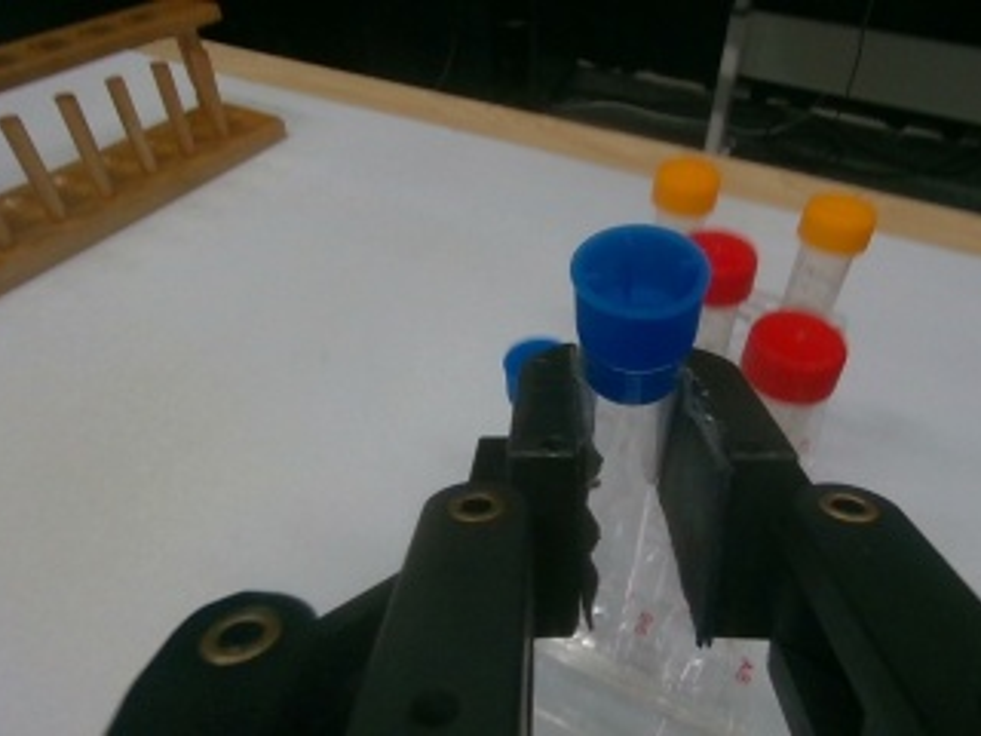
If the blue cap at (642, 274) is ranked as more distant from the camera than the red cap at (795, 354), is that ranking correct or wrong? wrong
From the camera's view, does putting your hand on the left side of the blue cap at (642, 274) and pushing move the blue cap at (642, 274) toward the red cap at (795, 354)? yes
Suppose the blue cap at (642, 274) is dragged straight away from the red cap at (795, 354). Which way does it move in the camera's view, right or left? left
Would the blue cap at (642, 274) take up more of the picture if it were relocated to the red cap at (795, 354)'s position? no
